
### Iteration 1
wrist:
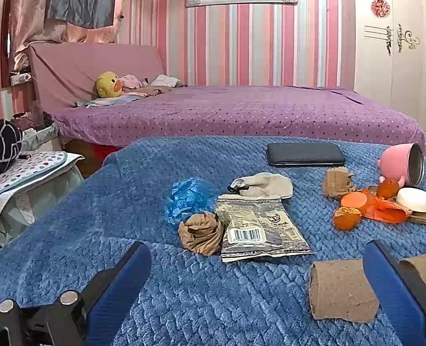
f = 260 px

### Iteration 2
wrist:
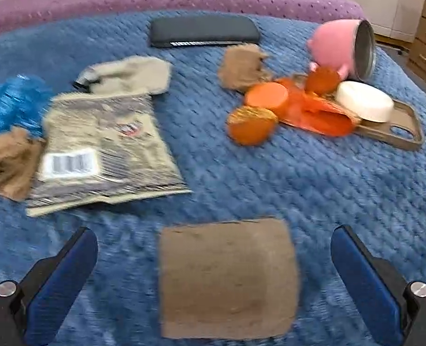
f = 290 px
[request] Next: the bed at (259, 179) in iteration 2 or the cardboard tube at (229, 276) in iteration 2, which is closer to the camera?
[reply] The cardboard tube.
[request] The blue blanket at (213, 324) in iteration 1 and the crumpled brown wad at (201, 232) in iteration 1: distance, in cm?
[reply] 10.0 centimetres.

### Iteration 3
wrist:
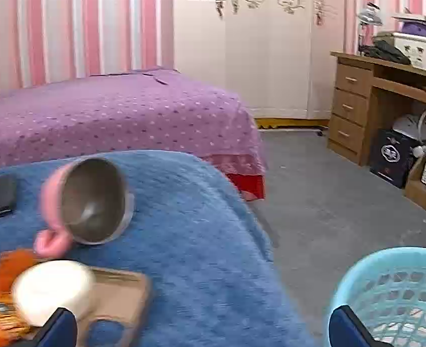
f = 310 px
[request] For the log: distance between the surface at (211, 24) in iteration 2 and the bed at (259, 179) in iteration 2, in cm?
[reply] 28.5 centimetres.
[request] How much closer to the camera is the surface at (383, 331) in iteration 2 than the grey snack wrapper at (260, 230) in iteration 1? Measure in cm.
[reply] 20.3 centimetres.
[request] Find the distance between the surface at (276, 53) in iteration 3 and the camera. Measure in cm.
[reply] 243.7 centimetres.
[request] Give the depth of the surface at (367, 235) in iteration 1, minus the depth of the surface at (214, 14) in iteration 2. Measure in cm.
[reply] -16.7 centimetres.
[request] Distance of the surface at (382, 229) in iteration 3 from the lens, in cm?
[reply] 122.7 centimetres.
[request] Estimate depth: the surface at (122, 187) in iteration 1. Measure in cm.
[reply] 42.3 centimetres.
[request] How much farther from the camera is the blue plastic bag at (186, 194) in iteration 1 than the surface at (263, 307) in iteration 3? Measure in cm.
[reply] 11.0 centimetres.
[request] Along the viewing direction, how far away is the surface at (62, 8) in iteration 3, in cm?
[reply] 229.2 centimetres.
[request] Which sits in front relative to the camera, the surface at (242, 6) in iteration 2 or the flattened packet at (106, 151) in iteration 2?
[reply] The flattened packet at (106, 151) in iteration 2.
